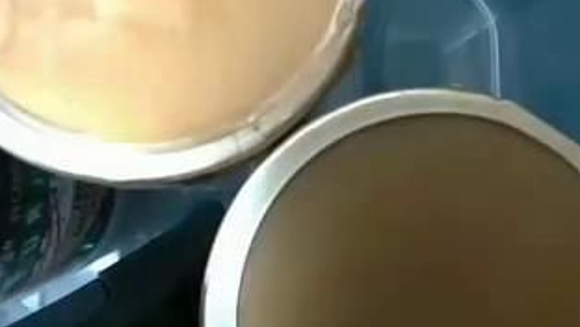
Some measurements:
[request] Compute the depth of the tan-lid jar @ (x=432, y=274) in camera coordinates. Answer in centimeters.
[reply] Approximately 7.5 centimeters.
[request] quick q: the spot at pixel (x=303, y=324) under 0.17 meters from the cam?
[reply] Yes.
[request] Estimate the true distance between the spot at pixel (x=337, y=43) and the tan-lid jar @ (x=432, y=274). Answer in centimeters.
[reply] Approximately 3.1 centimeters.
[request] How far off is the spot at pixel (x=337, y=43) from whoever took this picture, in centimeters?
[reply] Approximately 7.5 centimeters.
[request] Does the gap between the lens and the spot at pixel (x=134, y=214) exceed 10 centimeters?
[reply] Yes.
